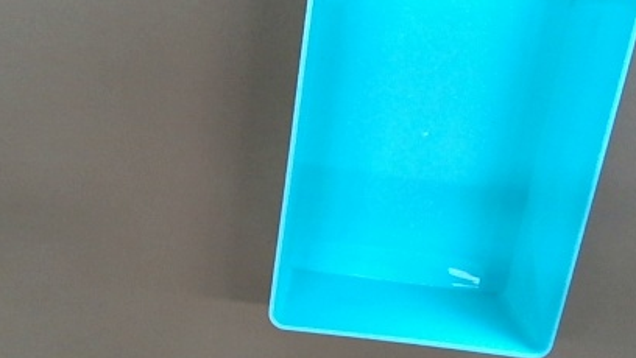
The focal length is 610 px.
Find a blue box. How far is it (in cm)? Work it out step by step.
Location: (462, 134)
Edge pixels: (294, 124), (602, 162)
Apparent span = √((602 − 294)² + (162 − 124)²) = 310 px
True span ≈ 26.1 cm
Distance from the camera = focal length × true span ÷ apparent span = 610 × 26.1 ÷ 310 = 51.4 cm
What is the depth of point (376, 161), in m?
0.571
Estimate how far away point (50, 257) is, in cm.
60.4
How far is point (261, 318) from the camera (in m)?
0.618
